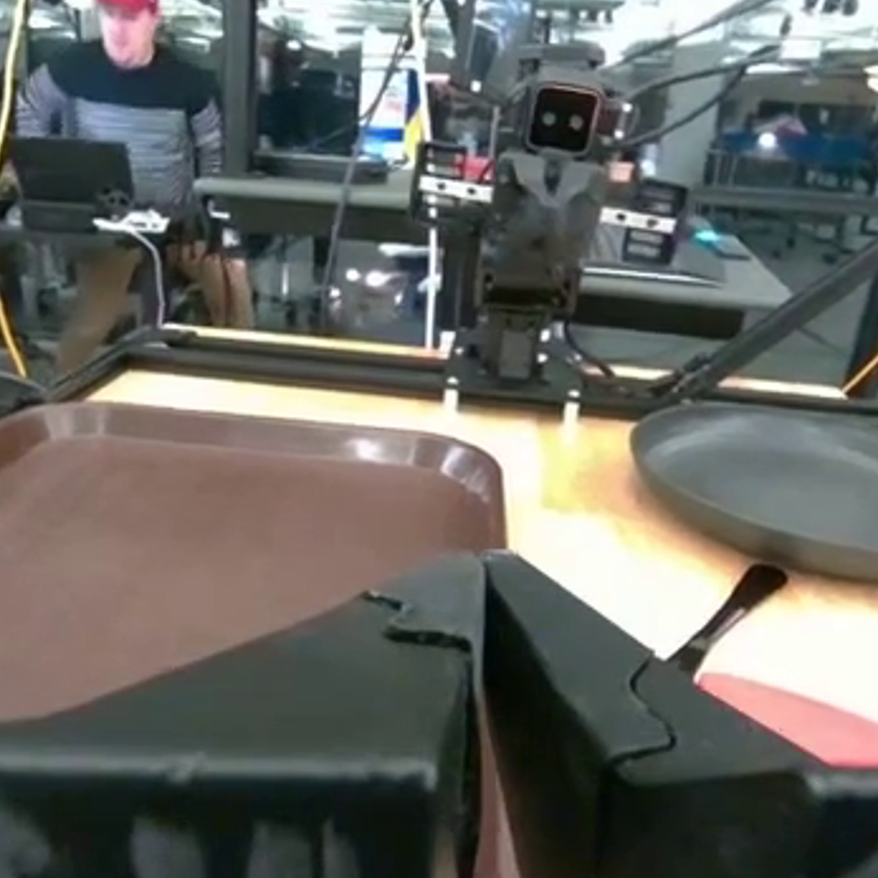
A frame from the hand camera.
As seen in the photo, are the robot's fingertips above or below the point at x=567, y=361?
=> below
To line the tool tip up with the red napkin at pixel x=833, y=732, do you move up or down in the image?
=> down
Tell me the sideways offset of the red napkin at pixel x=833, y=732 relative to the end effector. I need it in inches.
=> right by 7.1 in
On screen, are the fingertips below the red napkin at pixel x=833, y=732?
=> no
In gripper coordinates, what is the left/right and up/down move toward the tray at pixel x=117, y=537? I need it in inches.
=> left by 6.6 in / down by 6.3 in
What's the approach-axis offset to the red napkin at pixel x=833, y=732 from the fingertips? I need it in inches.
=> 7.3 in
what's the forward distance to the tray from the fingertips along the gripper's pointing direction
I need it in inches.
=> 13.4 in
